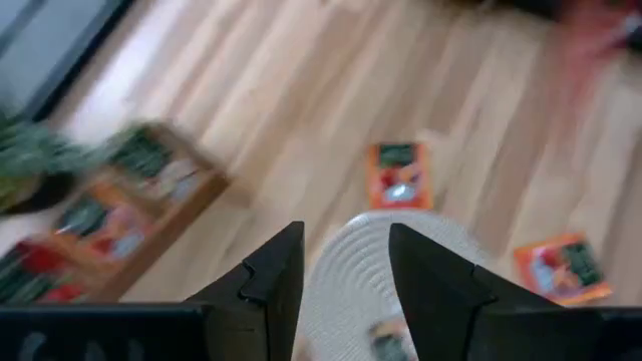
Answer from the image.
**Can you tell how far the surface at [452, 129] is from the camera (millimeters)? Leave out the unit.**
379

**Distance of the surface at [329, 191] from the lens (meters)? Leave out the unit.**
0.364

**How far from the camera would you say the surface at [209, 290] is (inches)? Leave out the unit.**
2.5

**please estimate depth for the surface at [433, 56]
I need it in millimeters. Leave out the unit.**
404

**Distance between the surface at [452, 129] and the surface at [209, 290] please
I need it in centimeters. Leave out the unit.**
37.1

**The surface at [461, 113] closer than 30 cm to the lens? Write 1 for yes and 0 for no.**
0

